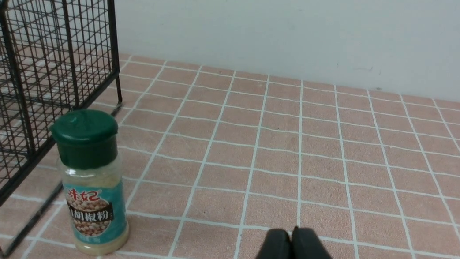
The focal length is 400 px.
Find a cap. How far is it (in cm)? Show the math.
Location: (84, 130)
Opposite edges: (84, 109), (84, 169)
Size in the image = 169 - 109 = 60 px
Real size ≈ 3.9 cm
Distance from the camera = focal length × real size / size in the image = 400 × 3.9 / 60 = 26.0 cm
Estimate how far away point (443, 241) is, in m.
0.355
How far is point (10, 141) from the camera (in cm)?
38.6
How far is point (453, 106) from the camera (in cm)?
58.5
